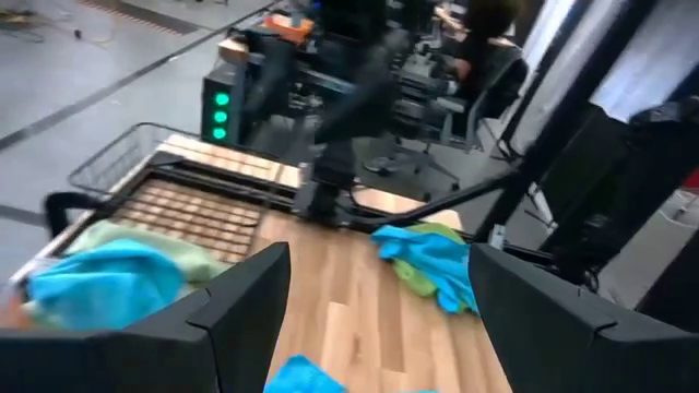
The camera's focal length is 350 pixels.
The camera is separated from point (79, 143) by 2.099 meters.
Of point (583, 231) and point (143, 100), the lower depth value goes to point (583, 231).
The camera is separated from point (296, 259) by 0.671 meters.
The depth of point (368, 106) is 0.288 meters.
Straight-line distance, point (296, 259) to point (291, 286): 0.066 meters.
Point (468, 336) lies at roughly 0.634 meters from the camera.
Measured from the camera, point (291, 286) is 0.618 meters away.
